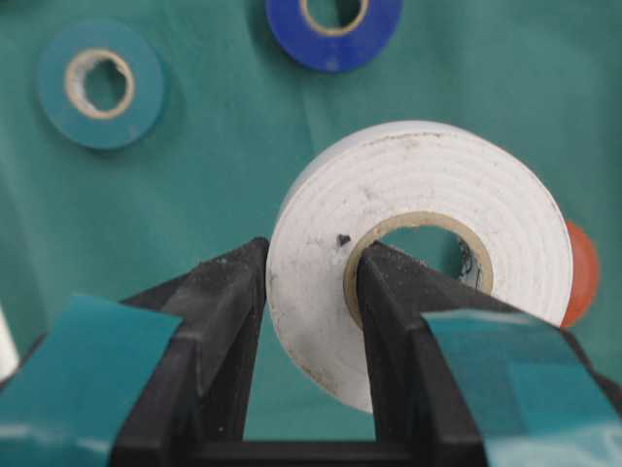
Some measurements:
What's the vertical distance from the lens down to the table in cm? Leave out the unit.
37
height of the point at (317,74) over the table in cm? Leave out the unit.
0
